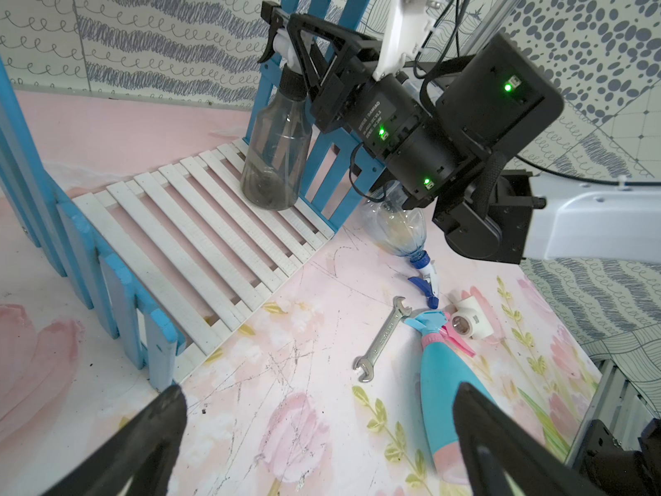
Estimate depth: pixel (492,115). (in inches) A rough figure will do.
8 in.
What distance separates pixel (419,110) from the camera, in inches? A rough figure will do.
10 in.
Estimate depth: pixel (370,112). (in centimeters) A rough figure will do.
25 cm.
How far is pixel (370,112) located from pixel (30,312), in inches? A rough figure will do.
14 in.
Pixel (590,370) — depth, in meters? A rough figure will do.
0.59 m.
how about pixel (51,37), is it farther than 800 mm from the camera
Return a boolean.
False
